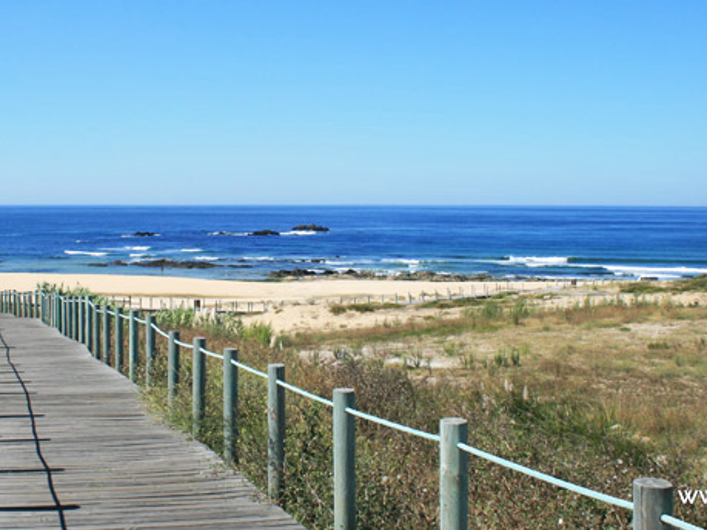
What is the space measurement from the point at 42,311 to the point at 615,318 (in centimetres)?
1521

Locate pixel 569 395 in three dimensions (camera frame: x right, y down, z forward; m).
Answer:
(2.64, 1.60, 11.95)

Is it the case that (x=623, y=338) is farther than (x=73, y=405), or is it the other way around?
(x=623, y=338)

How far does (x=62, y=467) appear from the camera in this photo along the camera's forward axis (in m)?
7.46

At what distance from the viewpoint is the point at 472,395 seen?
11.2 metres

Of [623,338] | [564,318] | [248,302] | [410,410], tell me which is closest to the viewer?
[410,410]

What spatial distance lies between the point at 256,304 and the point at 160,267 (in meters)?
33.4

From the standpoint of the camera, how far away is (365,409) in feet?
30.7

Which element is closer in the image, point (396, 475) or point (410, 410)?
point (396, 475)

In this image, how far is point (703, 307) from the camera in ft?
92.6

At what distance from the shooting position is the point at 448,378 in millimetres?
15692

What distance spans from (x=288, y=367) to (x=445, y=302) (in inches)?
1059

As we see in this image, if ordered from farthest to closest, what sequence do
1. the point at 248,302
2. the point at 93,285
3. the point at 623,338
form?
the point at 93,285 → the point at 248,302 → the point at 623,338

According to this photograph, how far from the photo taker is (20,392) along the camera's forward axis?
454 inches

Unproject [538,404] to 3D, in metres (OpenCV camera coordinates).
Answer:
(1.94, 1.47, 10.24)

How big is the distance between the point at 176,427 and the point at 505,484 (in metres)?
4.33

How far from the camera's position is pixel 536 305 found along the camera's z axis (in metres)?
32.1

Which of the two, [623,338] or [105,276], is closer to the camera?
[623,338]

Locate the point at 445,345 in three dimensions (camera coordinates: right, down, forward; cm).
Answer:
(198, 175, 2075)

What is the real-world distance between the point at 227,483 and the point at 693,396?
8958mm

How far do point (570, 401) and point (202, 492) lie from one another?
5.34 meters

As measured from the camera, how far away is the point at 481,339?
2182 cm

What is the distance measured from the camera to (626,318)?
24563mm
